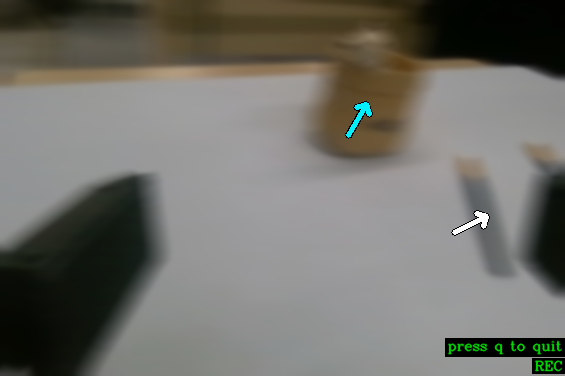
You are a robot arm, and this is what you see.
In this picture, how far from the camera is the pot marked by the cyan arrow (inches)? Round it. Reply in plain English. I'd estimate 12 in.
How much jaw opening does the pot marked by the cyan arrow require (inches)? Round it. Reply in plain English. I'd put it at 3 in.
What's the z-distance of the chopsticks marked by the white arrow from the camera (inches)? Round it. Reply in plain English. Looks like 11 in.
